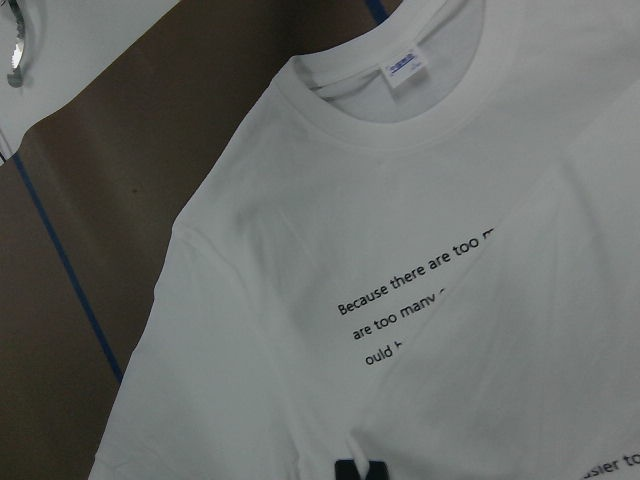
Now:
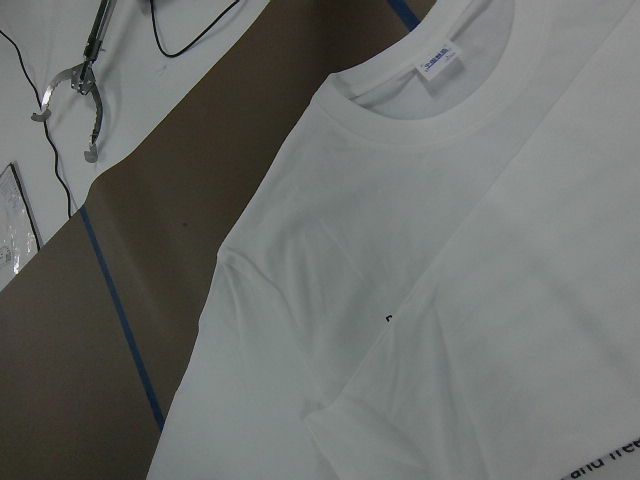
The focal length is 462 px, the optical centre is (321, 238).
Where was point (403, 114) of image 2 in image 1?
[365, 115]
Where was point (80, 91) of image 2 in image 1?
out of view
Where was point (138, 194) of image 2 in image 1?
[81, 152]
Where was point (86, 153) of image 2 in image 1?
[9, 76]
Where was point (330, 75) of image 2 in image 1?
[292, 58]
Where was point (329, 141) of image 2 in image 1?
[289, 129]
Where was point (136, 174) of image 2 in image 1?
[77, 129]
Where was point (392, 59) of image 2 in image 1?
[358, 53]
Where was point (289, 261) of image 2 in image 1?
[246, 244]
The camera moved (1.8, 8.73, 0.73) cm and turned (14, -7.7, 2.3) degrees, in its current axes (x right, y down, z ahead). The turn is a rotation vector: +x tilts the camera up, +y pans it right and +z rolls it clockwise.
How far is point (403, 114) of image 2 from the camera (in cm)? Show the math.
Match in image 1: (365, 115)
Lens distortion: small
Corrected for the turn = (365, 115) rotated by (-14, 7.7, -2.3) degrees = (424, 227)
Disparity in y = 227 - 114 = 113 px
Pixels from centre = 227 - 238 = -11 px
Depth = (focal length * move down - pixels from centre * move ahead) / disparity = (462 * 8.73 - (-11) * 0.73) / 113 = (4033.26 - (-8.03)) / 113 = 4041.29 / 113 = 35.8 cm
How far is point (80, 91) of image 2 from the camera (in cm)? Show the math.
Match in image 1: out of view, so can't triangulate
Depth: about 69.2 cm
